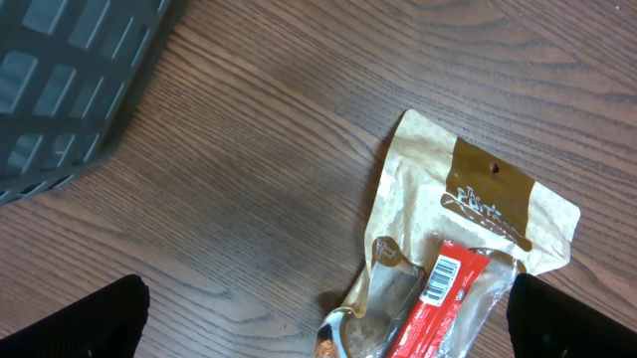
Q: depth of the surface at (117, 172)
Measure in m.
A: 0.251
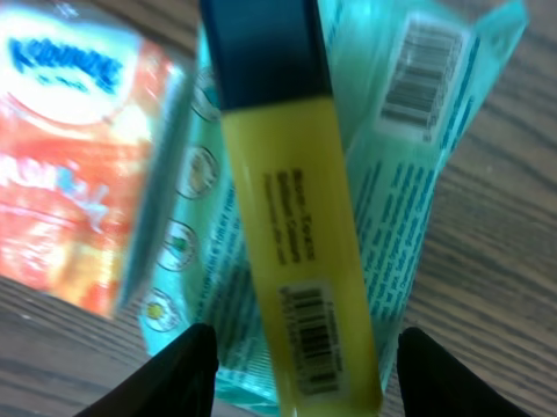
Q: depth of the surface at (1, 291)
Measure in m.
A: 0.146
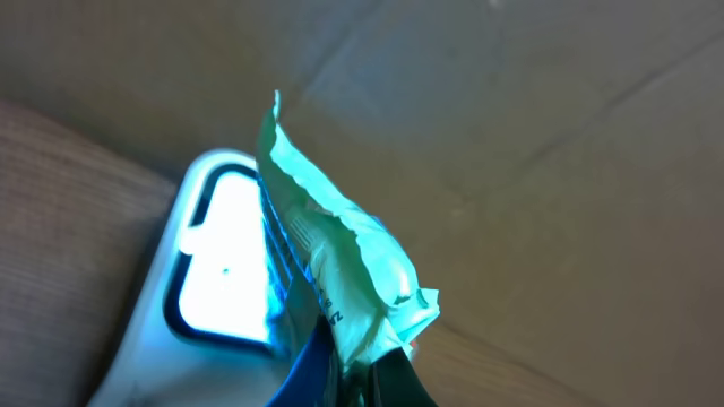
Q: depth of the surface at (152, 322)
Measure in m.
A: 0.138
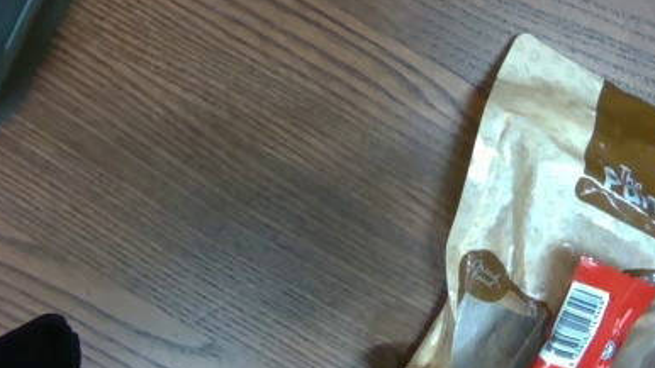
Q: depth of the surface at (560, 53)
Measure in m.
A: 0.233
